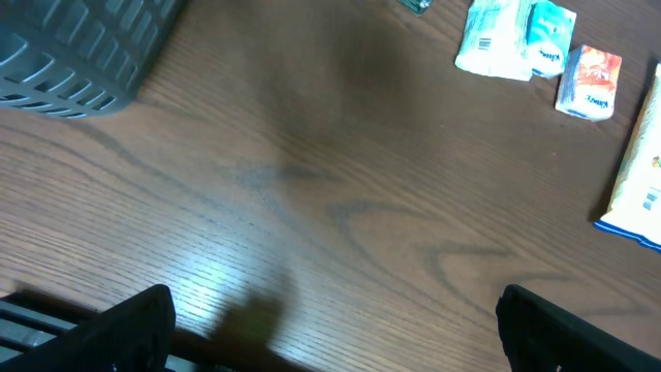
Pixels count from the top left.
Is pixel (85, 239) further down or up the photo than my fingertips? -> Up.
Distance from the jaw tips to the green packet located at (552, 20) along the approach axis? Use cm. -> 33.8 centimetres.
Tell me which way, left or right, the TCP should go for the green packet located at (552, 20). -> Right!
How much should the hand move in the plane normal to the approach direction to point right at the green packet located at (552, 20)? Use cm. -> 24.0 centimetres to the right, then 7.6 centimetres up.
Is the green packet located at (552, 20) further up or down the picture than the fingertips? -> Up.
